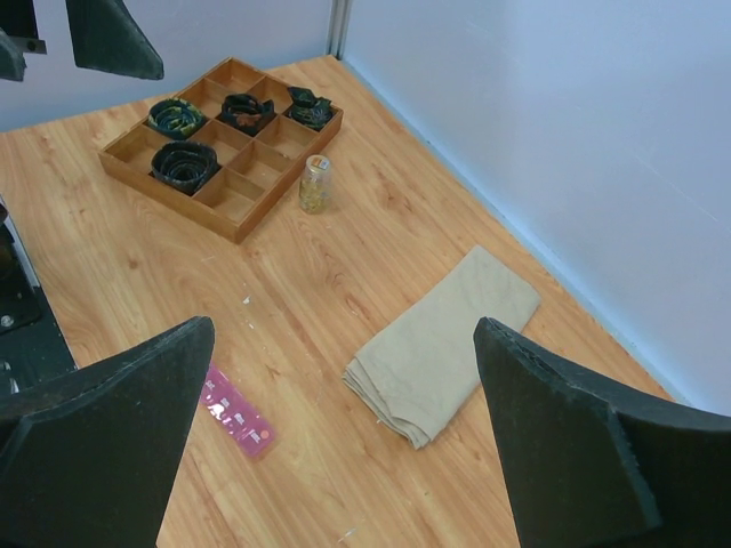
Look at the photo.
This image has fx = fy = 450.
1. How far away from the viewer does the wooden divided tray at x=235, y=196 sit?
about 74.3 centimetres
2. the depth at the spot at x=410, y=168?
about 87.0 centimetres
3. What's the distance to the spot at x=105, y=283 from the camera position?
about 62.0 centimetres
